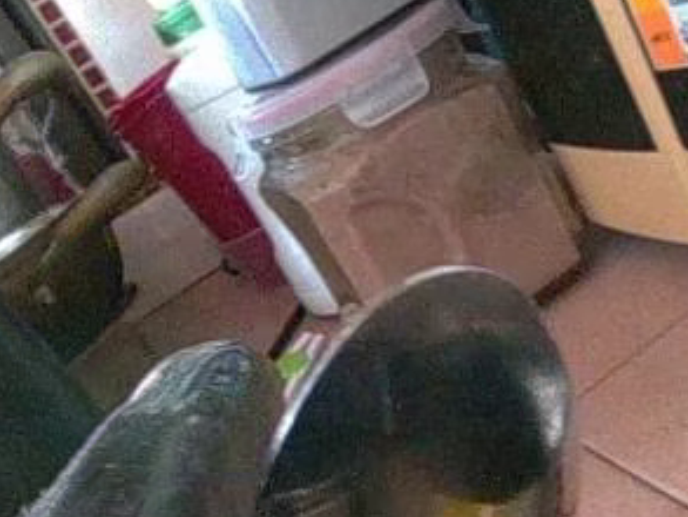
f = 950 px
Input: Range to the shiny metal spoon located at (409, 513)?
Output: Maybe 12.3 cm.
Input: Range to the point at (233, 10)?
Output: Maybe 43.4 cm.
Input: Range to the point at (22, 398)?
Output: Maybe 45.1 cm.
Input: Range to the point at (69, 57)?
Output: Maybe 71.8 cm.
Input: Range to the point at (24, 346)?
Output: Maybe 46.6 cm.
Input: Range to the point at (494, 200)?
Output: Maybe 42.8 cm.
